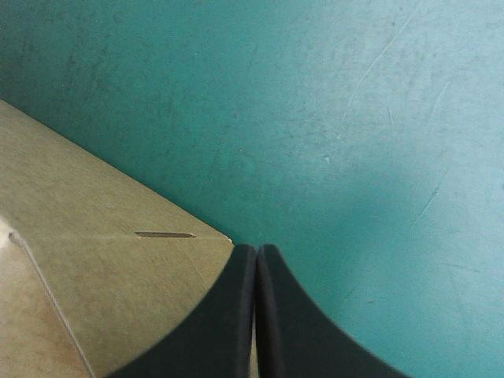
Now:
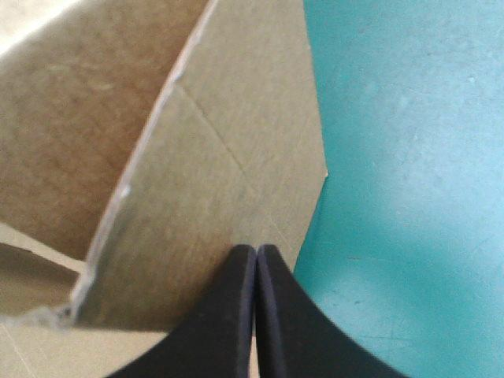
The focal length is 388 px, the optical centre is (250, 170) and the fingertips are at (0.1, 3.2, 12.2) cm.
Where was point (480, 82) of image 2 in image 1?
[334, 161]
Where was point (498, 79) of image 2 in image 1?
[347, 158]
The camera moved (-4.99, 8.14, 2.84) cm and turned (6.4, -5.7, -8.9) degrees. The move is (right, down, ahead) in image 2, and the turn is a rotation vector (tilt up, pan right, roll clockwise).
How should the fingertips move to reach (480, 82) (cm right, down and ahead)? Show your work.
In image 1: (334, 161)
Lens distortion: small
Without the rotation = (334, 161) rotated by (-6.4, 5.7, 8.9) degrees = (373, 221)
Disparity in y = 221 - 82 = 139 px
Pixels from centre = 221 - 170 = 51 px
Depth = (focal length * move down - pixels from centre * move ahead) / disparity = (388 * 8.14 - 51 * 2.84) / 139 = (3158.32 - 144.84) / 139 = 3013.48 / 139 = 21.7 cm
Right of the camera: about 12.7 cm
Down from the camera: about -4.9 cm
Offset = (right, down, depth) - fingertips = (12.7, -4.9, 21.7) - (0.1, 3.2, 12.2) = (12.6, -8.1, 9.5) cm
Would closing now pinch that exact spot? no
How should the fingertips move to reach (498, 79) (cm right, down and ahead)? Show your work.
In image 1: (347, 158)
Lens distortion: small
Without the rotation = (347, 158) rotated by (-6.4, 5.7, 8.9) degrees = (387, 220)
Disparity in y = 220 - 79 = 141 px
Pixels from centre = 220 - 170 = 50 px
Depth = (focal length * move down - pixels from centre * move ahead) / disparity = (388 * 8.14 - 50 * 2.84) / 141 = (3158.32 - 142) / 141 = 3016.32 / 141 = 21.4 cm
Right of the camera: about 13.5 cm
Down from the camera: about -4.9 cm
Offset = (right, down, depth) - fingertips = (13.5, -4.9, 21.4) - (0.1, 3.2, 12.2) = (13.4, -8.1, 9.2) cm
Would closing now pinch that exact spot? no
